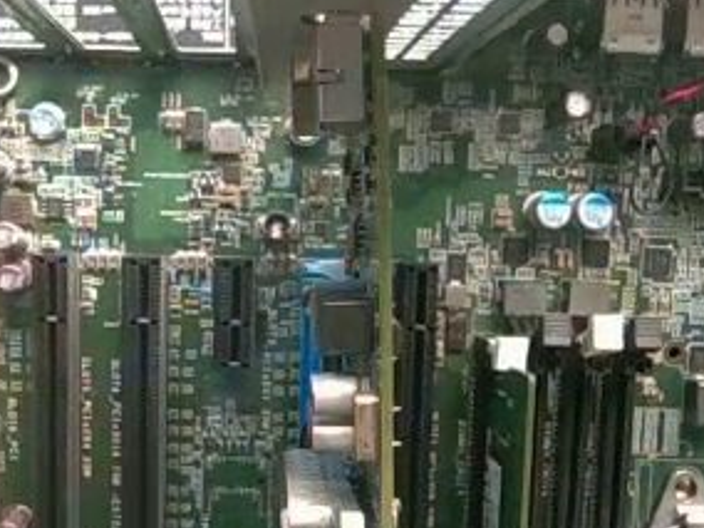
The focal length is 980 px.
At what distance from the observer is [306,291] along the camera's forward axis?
22.6 centimetres

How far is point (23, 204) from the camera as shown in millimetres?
217

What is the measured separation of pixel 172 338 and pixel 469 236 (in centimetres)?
7.3

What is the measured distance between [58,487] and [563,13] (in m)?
0.16

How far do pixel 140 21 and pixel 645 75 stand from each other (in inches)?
4.58

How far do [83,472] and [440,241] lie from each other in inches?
3.90

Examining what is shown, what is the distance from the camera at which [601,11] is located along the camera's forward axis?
222 mm

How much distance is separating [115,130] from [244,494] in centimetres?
9.0

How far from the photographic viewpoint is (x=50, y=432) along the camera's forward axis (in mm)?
218

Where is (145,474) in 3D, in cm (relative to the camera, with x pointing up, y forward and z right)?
(-4.9, 22.1, -4.8)

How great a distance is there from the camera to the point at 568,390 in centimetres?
22.7

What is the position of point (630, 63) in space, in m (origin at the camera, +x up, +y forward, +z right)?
(0.045, 0.229, 0.063)

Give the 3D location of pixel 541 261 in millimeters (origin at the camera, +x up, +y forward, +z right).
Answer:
(0, 231, 44)

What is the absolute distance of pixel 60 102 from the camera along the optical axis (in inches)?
8.63

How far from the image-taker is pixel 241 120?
223mm

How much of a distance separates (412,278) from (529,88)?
0.170 ft

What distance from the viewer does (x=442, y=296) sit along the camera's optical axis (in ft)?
0.75

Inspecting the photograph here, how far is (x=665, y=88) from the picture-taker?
23.1 cm
